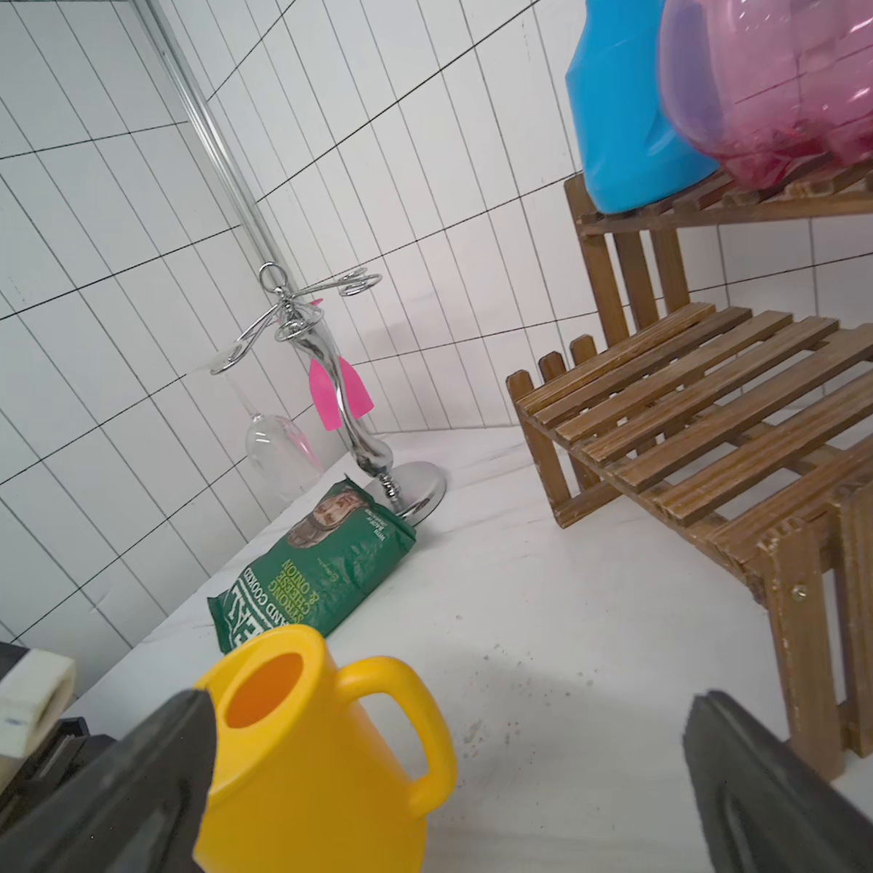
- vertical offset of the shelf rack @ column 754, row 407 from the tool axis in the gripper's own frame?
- down 3.7 cm
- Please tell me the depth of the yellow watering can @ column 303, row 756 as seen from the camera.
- about 21.0 cm
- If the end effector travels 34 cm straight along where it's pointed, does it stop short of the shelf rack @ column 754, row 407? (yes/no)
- no
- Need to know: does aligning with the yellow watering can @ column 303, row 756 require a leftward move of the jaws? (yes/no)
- yes
